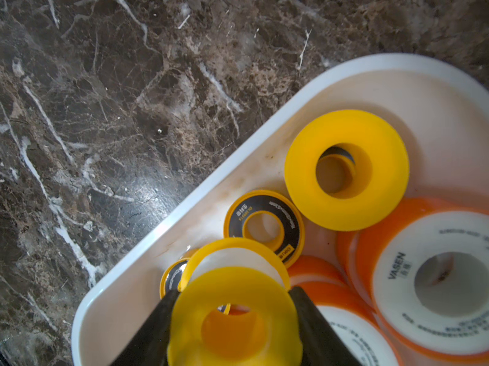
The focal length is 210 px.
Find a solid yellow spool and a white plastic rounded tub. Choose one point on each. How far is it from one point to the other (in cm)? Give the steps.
Solid yellow spool: at (263, 339), depth ≈ 7.8 cm
White plastic rounded tub: at (466, 142), depth ≈ 9.0 cm
Difference in the image plane ≈ 11.6 cm
Depth difference = 9.0 - 7.8 = 1.2 cm
Straight-line distance = √(difference in the image plane² + depth difference²) = √(11.6² + 1.2²) = 11.7 cm
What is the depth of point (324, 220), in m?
0.11
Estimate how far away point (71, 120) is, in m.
0.18
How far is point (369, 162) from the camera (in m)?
0.10
